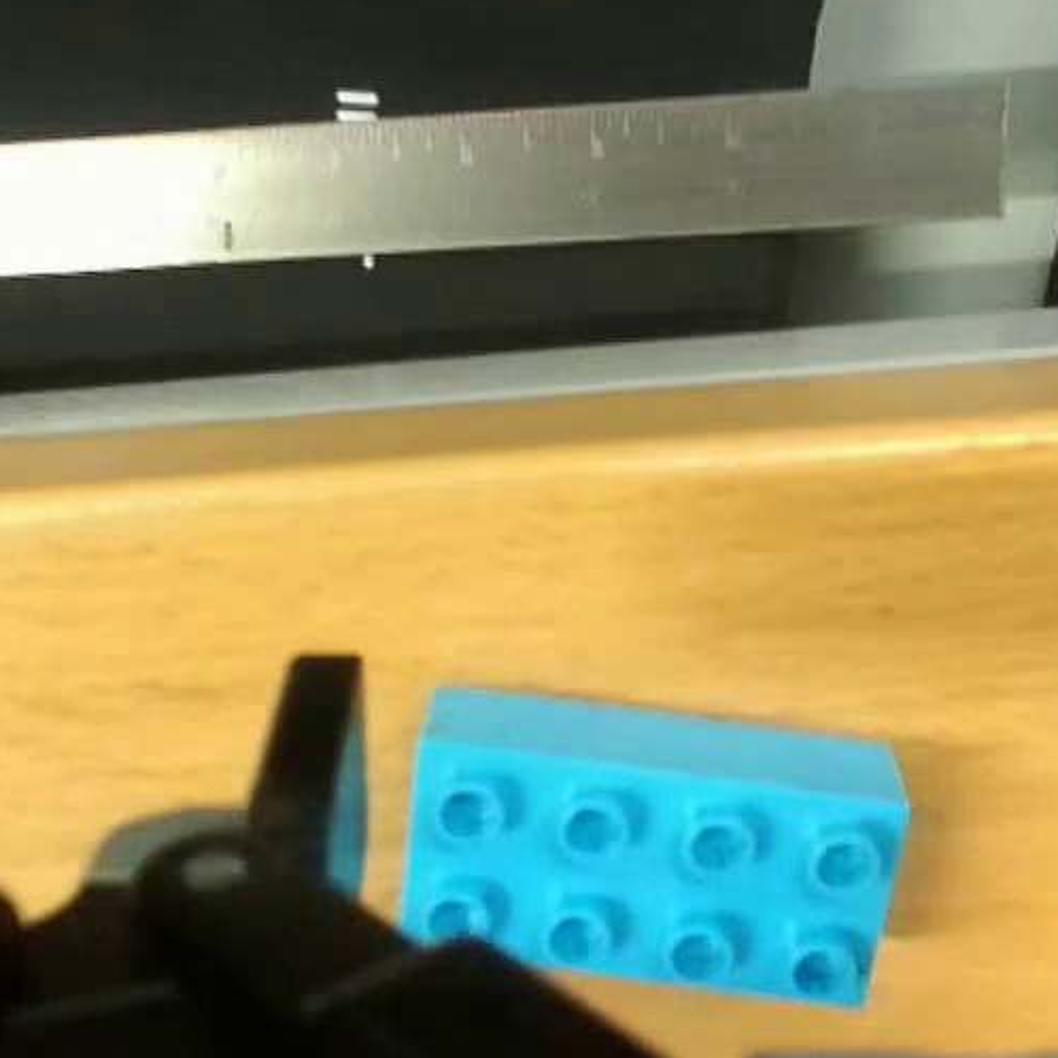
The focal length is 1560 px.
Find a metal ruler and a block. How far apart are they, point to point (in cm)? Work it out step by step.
Metal ruler: at (270, 192), depth ≈ 30.7 cm
Block: at (653, 852), depth ≈ 20.7 cm
Offset in the image plane ≈ 13.4 cm
Depth offset = 30.7 - 20.7 = 10.0 cm
Straight-line distance = sqrt(offset in the image plane^2 + depth offset^2) = sqrt(13.4^2 + 10.0^2) = 16.7 cm
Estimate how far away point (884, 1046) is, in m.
0.235
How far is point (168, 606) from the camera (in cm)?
21.7
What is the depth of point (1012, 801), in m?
0.219
